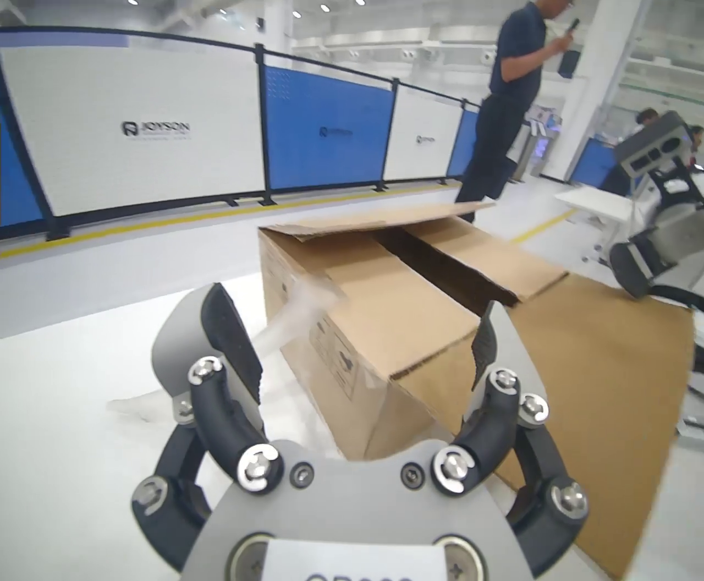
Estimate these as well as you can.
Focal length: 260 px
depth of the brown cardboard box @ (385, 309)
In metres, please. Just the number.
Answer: 0.202
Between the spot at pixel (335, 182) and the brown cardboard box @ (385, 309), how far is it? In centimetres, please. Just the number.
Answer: 305.3
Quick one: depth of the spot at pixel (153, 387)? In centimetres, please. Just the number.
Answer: 29.9
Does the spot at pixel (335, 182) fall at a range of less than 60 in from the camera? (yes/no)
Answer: No
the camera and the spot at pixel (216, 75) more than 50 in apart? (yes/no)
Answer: Yes
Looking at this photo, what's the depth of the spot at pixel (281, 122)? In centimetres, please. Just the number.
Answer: 226.9
